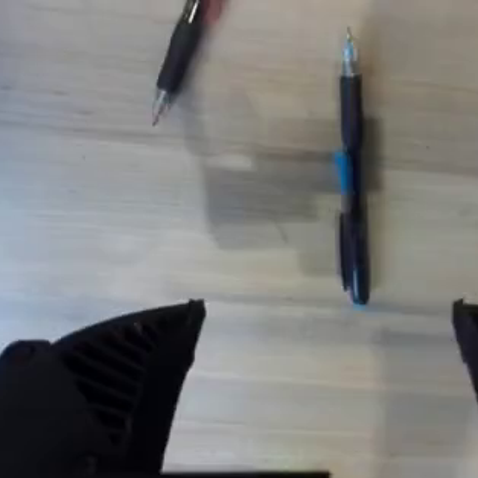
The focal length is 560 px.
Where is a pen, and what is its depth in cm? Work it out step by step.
Location: (355, 256)
Opposite edges: (345, 42), (356, 303)
Size in pixels = sqrt((356 - 345)^2 + (303 - 42)^2) = 261 px
Physical size ≈ 14.1 cm
Distance from the camera = focal length * physical size / size in pixels = 560 * 14.1 / 261 = 30.3 cm
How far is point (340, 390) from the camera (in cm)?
36.3
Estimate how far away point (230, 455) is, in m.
0.385
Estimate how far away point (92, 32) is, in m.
0.267
